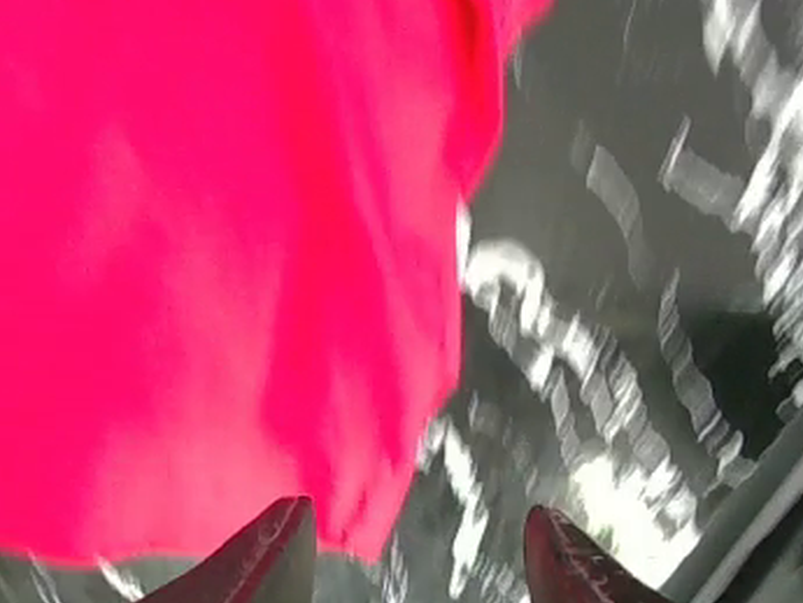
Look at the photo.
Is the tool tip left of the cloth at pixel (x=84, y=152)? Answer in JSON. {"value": false}
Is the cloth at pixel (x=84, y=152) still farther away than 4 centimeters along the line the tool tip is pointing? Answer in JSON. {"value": true}
